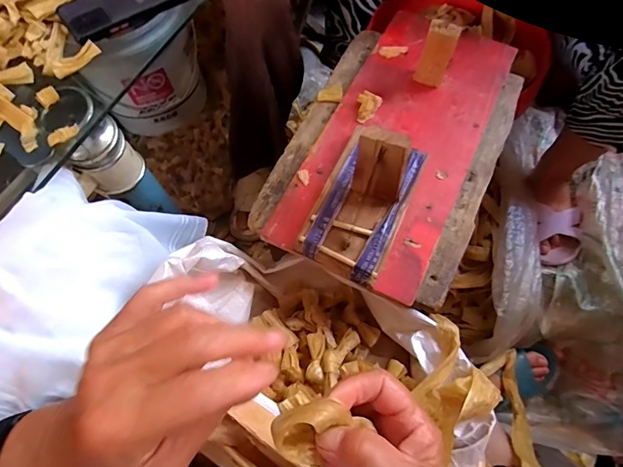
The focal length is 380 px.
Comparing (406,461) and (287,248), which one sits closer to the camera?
(406,461)

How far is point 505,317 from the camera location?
62.3 centimetres

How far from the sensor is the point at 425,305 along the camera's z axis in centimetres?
37.6

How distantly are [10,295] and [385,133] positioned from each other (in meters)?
0.356

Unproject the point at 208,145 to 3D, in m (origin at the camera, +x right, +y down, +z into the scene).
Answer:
(-0.234, -0.199, 0.855)

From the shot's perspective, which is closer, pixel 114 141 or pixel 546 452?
pixel 114 141

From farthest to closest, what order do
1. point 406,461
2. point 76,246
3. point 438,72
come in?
point 438,72
point 76,246
point 406,461

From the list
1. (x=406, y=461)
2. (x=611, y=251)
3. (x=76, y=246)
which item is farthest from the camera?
(x=611, y=251)

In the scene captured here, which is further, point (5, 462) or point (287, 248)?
point (287, 248)

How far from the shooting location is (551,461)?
0.679 metres

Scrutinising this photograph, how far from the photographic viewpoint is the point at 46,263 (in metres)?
0.347

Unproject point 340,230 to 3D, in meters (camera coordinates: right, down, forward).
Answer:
(0.028, -0.003, 0.372)

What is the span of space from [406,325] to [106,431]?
12.86 inches

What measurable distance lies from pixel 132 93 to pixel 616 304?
939 millimetres

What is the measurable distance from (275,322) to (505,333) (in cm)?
43.0

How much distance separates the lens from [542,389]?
2.223 feet

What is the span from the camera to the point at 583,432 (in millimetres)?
647

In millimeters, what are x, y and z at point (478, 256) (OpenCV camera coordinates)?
(317, 44, 715)

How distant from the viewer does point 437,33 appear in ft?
1.317

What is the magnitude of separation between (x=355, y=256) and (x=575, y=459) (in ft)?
2.118

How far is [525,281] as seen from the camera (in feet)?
2.091

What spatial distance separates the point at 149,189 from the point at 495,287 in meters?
0.603

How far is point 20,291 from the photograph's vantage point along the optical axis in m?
0.332
